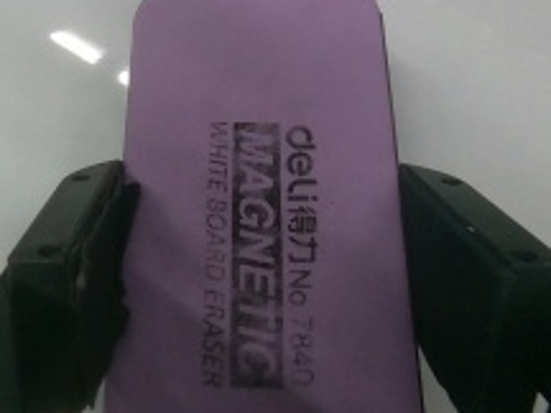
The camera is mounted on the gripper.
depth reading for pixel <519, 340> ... 2.8 inches
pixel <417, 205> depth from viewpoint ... 3.4 inches
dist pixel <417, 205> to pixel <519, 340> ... 0.9 inches
